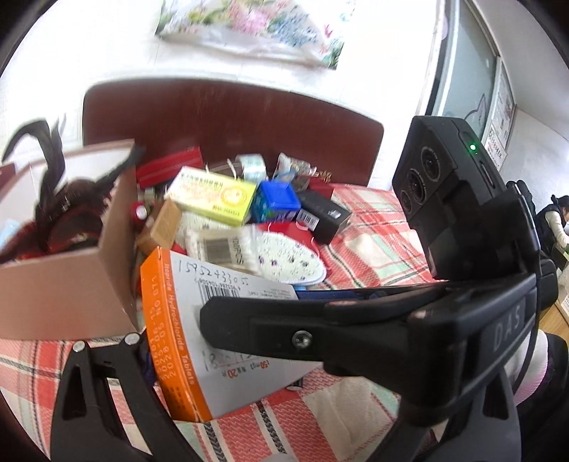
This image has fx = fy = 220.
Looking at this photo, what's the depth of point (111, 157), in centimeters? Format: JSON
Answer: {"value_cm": 28.4}
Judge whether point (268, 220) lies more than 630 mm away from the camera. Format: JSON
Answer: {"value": false}
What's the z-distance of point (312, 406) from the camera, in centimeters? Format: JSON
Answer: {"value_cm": 15.1}
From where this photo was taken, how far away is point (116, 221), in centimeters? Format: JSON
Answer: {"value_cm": 16.1}
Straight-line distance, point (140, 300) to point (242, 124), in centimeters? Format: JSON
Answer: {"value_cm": 42.6}
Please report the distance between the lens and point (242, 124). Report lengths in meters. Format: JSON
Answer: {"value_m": 0.462}
